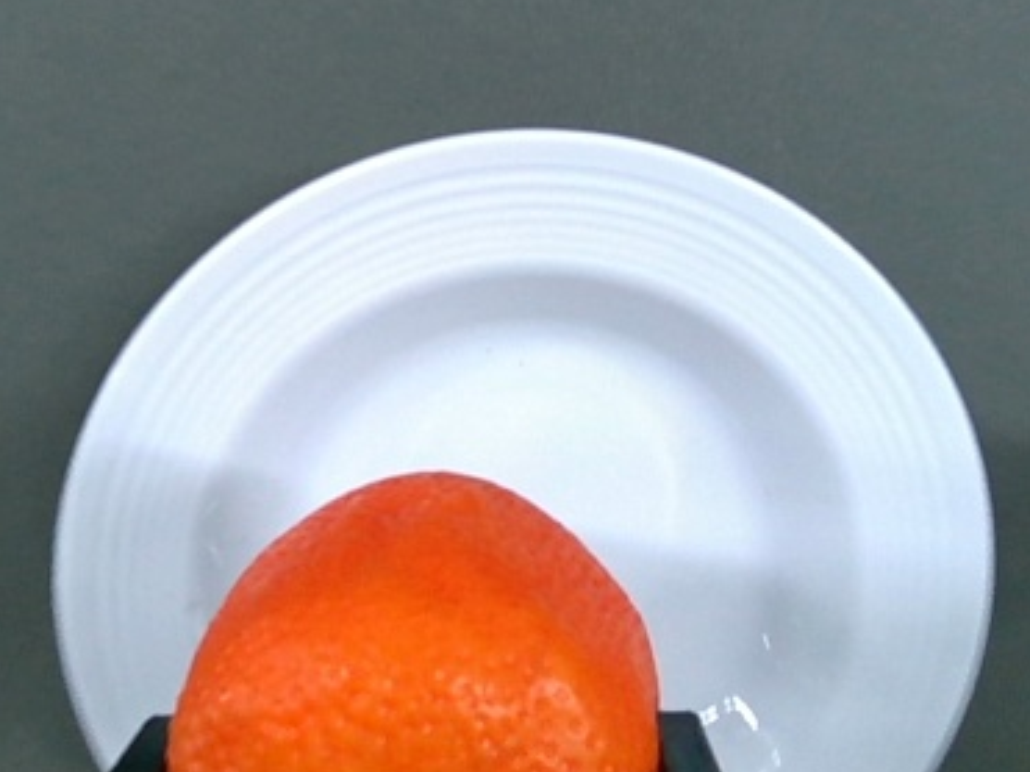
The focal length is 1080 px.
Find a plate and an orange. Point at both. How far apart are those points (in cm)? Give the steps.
Plate: at (606, 326), depth ~ 25.9 cm
Orange: at (415, 751), depth ~ 12.4 cm
Offset across the image ~ 6.8 cm
Depth offset = 25.9 - 12.4 = 13.5 cm
Total distance = sqrt(offset across the image**2 + depth offset**2) = sqrt(6.8**2 + 13.5**2) = 15.1 cm
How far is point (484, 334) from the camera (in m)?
0.259
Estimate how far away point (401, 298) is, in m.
0.250
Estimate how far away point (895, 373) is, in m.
0.256
